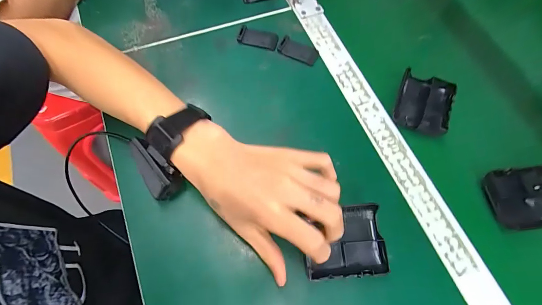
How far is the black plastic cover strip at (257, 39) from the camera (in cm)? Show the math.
Edges: (238, 33), (277, 43)
Actual span ≈ 5.7 cm
Apparent span = sqrt((277 - 238)^2 + (43 - 33)^2) = 40 px
Focal length ≈ 280 px
Depth = focal length * actual span / apparent span = 280 * 5.7 / 40 = 39.9 cm
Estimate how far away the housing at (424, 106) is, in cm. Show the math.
Edges: (434, 76), (416, 132)
Actual span ≈ 7.6 cm
Apparent span = sqrt((434 - 416)^2 + (132 - 76)^2) = 59 px
Depth = focal length * actual span / apparent span = 280 * 7.6 / 59 = 36.1 cm
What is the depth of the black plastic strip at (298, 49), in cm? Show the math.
Edges: (280, 43), (317, 59)
Actual span ≈ 5.7 cm
Apparent span = sqrt((317 - 280)^2 + (59 - 43)^2) = 40 px
Depth = focal length * actual span / apparent span = 280 * 5.7 / 40 = 39.9 cm
